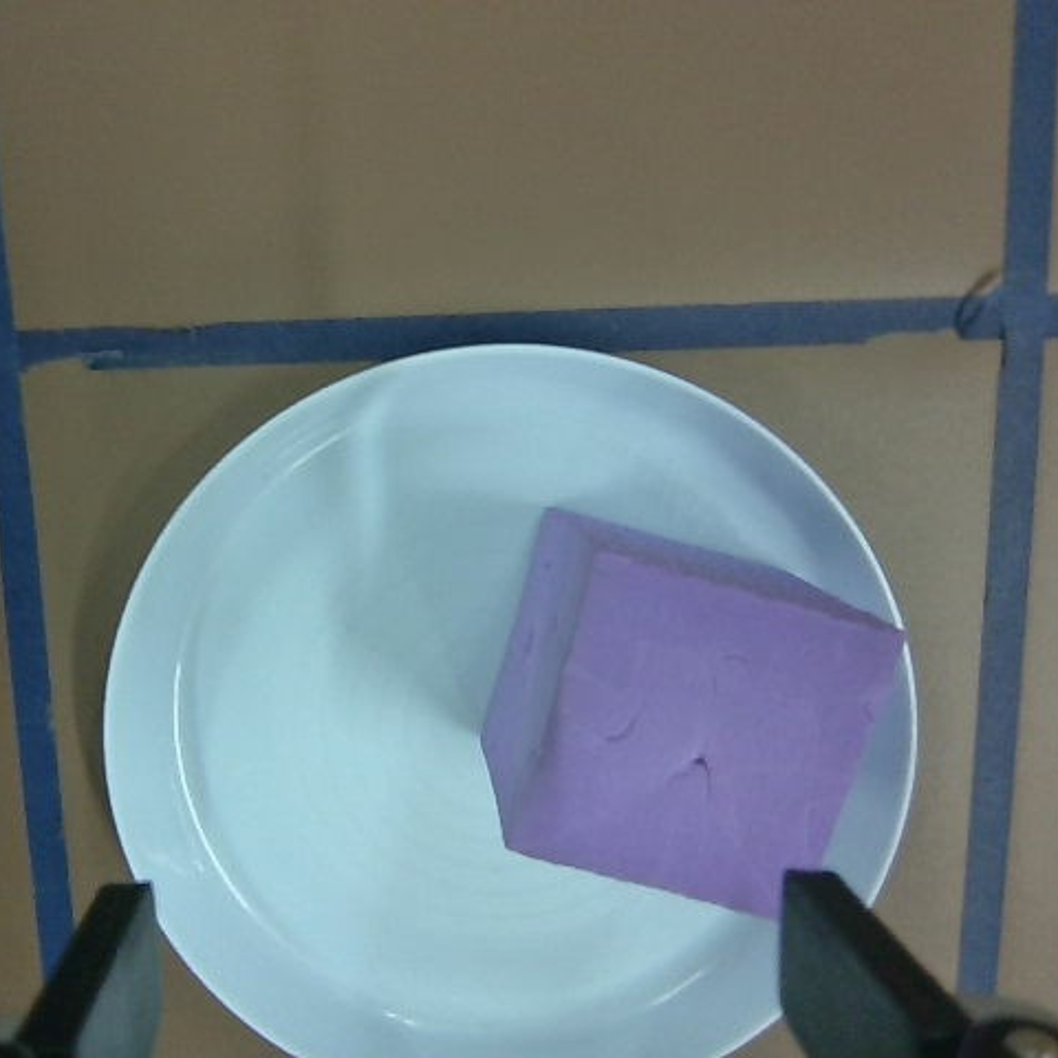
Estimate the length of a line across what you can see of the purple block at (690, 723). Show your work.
Physical size ≈ 7.8 cm
Edge pixels: (501, 671), (858, 770)
Size in the image = √((858 − 501)² + (770 − 671)²) = 370 px
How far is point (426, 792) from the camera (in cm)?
25.7
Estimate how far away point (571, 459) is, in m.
0.241
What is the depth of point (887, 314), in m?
0.237
